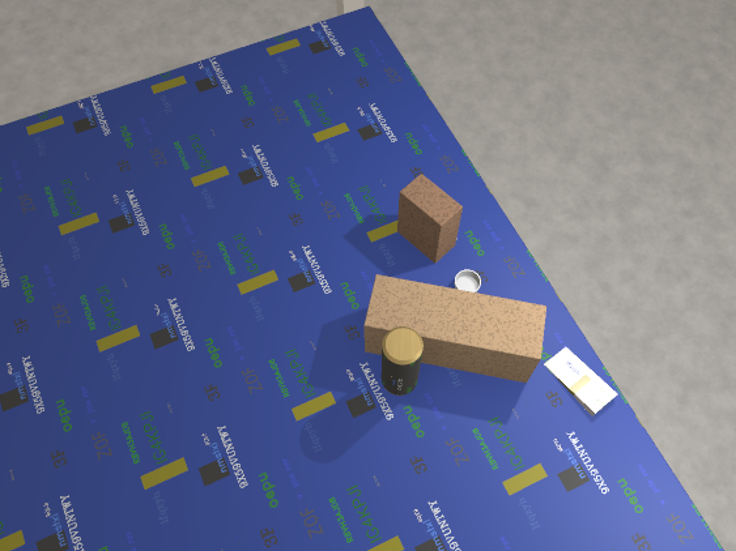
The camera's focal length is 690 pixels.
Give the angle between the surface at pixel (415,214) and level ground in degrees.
89 deg
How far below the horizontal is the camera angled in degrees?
62 deg
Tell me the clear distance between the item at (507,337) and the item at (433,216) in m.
0.09 metres
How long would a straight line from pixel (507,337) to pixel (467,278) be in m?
0.17 metres
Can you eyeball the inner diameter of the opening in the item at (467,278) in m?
0.04 metres
